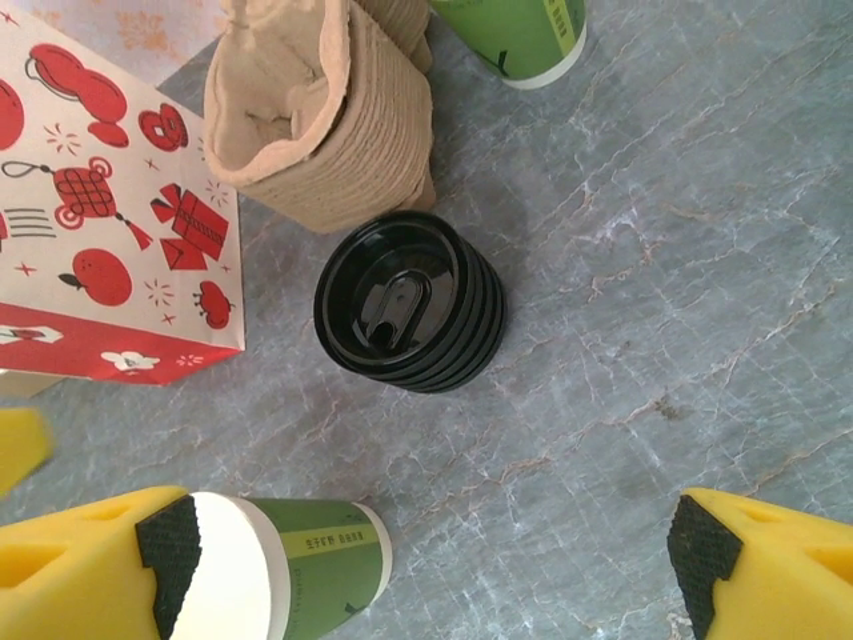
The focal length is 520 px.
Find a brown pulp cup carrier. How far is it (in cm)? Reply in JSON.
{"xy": [321, 163], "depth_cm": 25.2}
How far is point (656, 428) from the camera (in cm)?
25.0
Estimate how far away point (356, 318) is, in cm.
29.4
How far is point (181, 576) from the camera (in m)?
0.09
